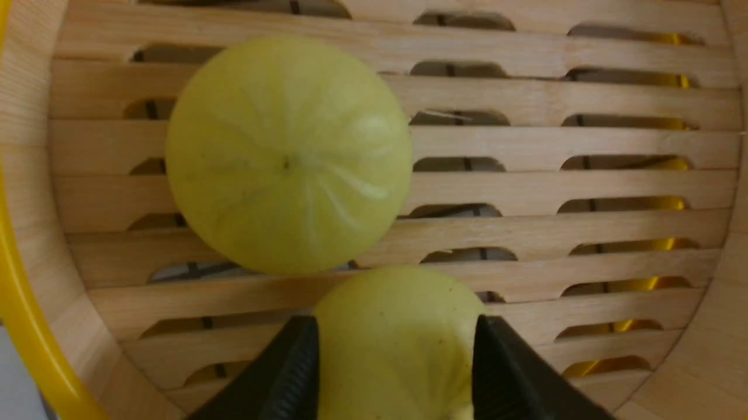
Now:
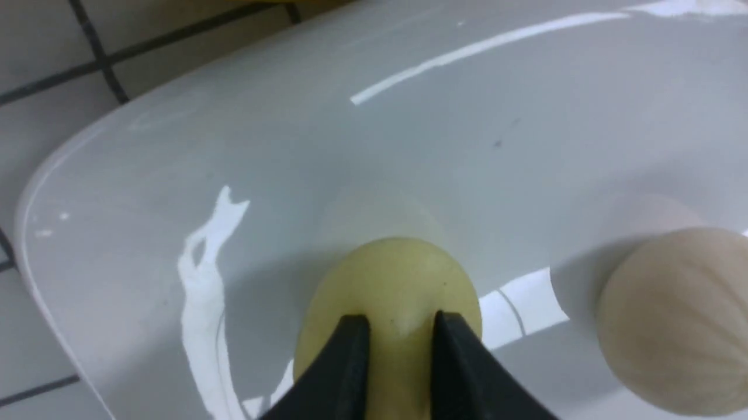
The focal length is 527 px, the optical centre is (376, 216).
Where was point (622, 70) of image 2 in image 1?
out of view
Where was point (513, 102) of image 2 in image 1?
out of view
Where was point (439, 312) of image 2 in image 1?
on the gripper
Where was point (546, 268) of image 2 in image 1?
out of view
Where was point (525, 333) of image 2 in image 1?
out of view
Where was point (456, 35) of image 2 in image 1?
out of view
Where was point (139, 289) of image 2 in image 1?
out of view
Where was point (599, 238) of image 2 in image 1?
out of view
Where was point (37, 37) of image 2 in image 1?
out of view
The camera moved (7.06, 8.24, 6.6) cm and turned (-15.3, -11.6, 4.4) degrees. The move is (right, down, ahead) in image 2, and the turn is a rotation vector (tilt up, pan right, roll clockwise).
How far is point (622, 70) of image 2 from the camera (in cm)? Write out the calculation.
Match in image 1: out of view, so can't triangulate
Depth: about 14.3 cm
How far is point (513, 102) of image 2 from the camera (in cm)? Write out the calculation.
Match in image 1: out of view, so can't triangulate
Depth: about 13.9 cm
